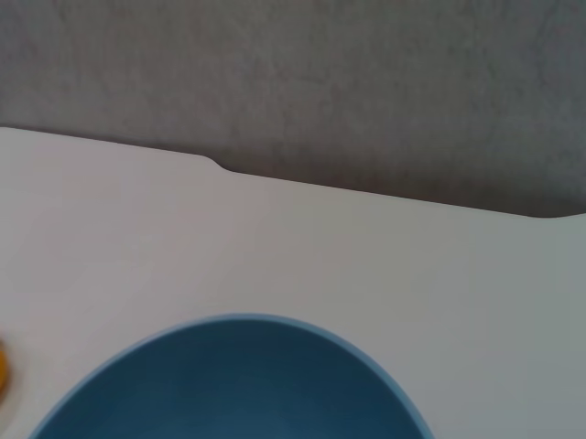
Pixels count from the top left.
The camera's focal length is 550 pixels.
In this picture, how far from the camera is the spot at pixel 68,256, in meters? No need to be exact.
0.50

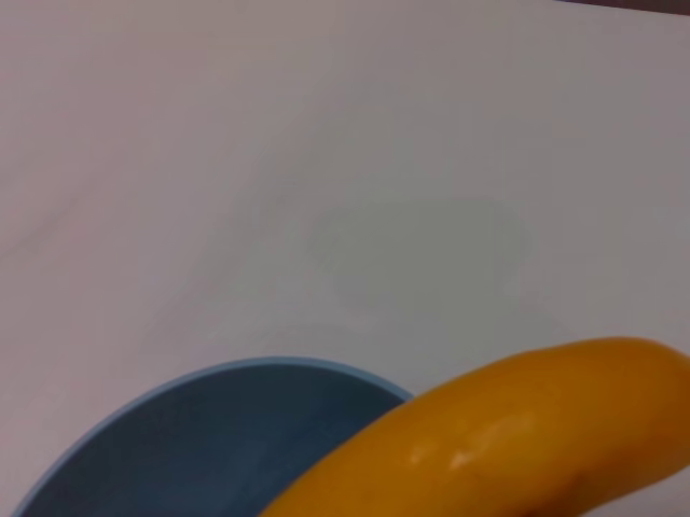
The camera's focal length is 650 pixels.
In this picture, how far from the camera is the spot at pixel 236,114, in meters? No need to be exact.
0.41

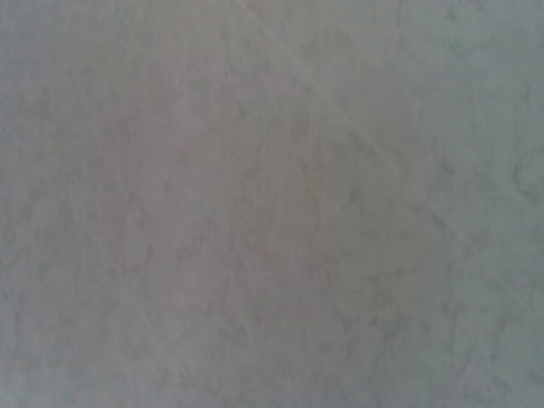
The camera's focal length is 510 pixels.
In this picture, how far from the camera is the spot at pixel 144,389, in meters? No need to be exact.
0.64

